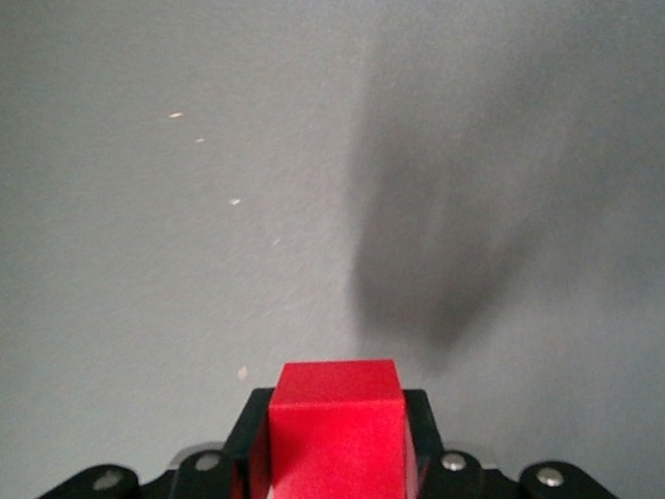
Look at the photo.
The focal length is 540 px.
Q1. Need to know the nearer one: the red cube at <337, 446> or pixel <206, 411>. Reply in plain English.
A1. The red cube at <337, 446> is closer.

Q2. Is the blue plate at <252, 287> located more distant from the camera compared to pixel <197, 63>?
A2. I can't find the blue plate in this picture.

